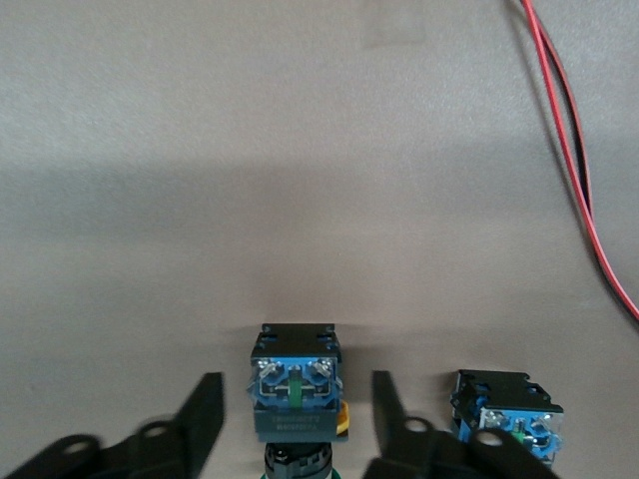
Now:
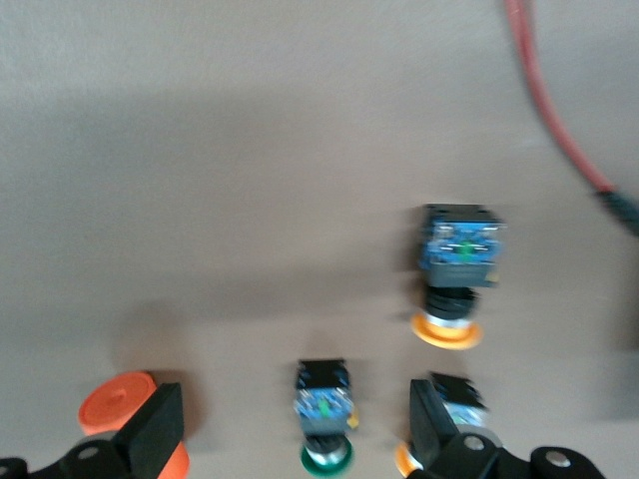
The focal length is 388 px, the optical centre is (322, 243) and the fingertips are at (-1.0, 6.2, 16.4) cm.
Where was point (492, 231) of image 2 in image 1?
[549, 420]
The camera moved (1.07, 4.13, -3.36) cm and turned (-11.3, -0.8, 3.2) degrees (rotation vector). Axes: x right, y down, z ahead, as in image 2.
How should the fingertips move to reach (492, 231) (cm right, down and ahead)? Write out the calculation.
Match in image 1: (549, 420)
Lens distortion: small
Without the rotation = (549, 420) rotated by (11.3, 0.8, -3.2) degrees = (549, 323)
Disparity in y = 323 − 231 = 92 px
Pixels from centre = 323 − 243 = 80 px
Depth = (focal length × move down − pixels from centre × move ahead) ÷ disparity = (388 × 4.13 − 80 × (-3.36)) ÷ 92 = (1602.44 − (-268.8)) ÷ 92 = 1871.24 ÷ 92 = 20.3 cm
Right of the camera = (x − centre x) × depth ÷ focal length = (492 − 322) × 20.3 ÷ 388 = 8.9 cm
Down from the camera = (y − centre y) × depth ÷ focal length = (231 − 243) × 20.3 ÷ 388 = -0.6 cm
From the fingertips = (right, down, depth) − fingertips = (8.9, -0.6, 20.3) − (-1.0, 6.2, 16.4) = (9.9, -6.8, 3.9) cm
Between the fingers? no
